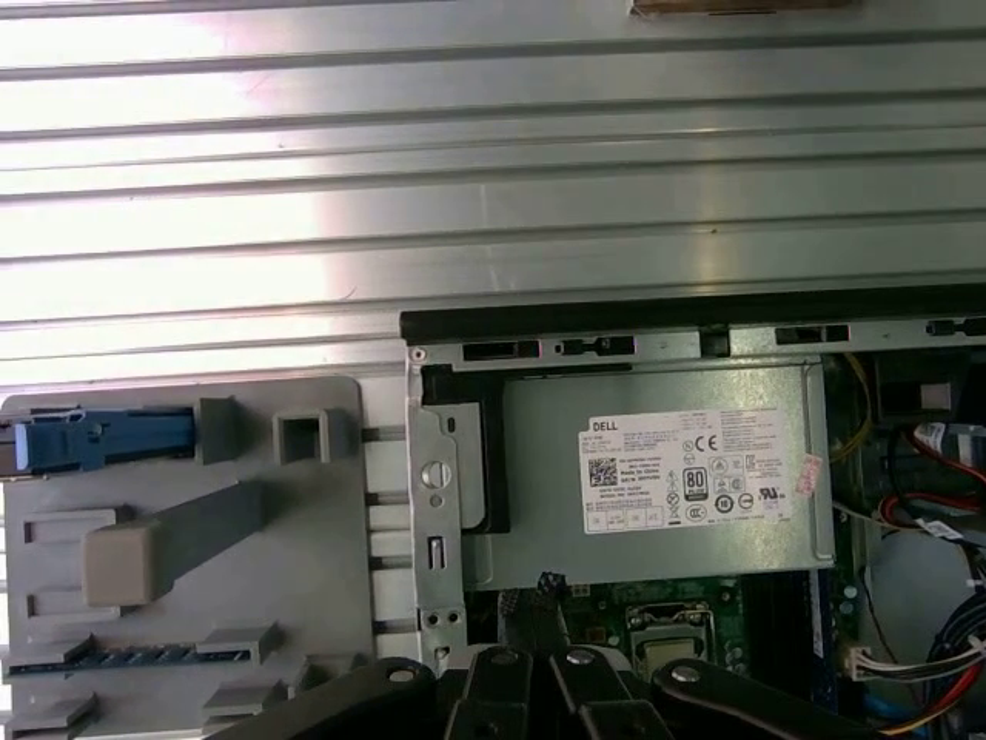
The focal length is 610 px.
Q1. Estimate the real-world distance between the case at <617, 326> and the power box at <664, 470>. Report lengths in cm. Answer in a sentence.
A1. It's about 5.7 cm.

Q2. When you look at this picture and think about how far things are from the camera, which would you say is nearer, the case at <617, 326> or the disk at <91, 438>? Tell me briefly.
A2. Should be the case.

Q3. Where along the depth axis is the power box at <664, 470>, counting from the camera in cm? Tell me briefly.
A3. 22.3 cm or so.

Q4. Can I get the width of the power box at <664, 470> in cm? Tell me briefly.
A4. About 7.6 cm, judging by the image.

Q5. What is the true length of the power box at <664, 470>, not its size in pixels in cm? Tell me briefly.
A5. Roughly 11.1 cm at its longest.

